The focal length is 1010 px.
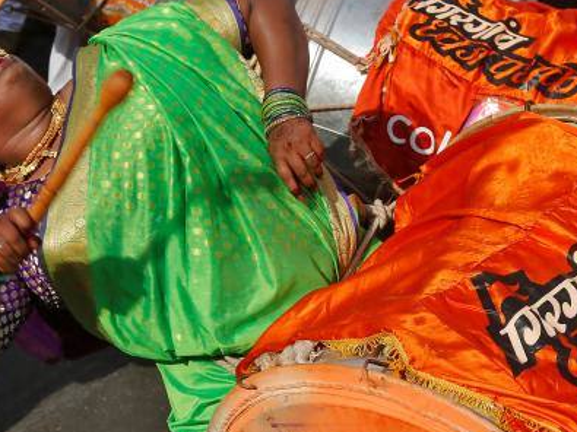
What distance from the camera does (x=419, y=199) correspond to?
7.04ft

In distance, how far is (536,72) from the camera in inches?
111

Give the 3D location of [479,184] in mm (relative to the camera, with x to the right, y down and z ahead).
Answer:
(376, -61, 2000)

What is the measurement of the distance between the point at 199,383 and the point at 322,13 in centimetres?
147

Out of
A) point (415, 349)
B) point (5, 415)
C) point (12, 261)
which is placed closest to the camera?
point (415, 349)

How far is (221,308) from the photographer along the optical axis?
7.10ft

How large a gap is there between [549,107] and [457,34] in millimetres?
478

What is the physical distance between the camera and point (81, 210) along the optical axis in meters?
2.08

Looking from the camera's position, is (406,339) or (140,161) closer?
(406,339)

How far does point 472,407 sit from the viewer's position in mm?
1546

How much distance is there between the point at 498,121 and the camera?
2.26 metres

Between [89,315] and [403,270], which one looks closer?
[403,270]

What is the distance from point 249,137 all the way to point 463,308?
31.1 inches

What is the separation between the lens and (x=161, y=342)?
7.17 feet

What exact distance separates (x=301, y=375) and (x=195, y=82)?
0.83m

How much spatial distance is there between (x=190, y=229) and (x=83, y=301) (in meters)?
0.28

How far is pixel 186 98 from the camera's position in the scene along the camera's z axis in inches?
86.1

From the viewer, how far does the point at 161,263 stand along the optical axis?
2.14m

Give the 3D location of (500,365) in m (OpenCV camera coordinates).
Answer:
(0.33, 0.24, 1.60)

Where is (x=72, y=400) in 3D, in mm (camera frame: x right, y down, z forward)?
(-783, 670, 3641)

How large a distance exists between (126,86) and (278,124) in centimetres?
38

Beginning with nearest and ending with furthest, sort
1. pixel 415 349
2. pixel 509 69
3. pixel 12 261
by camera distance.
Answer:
pixel 415 349, pixel 12 261, pixel 509 69
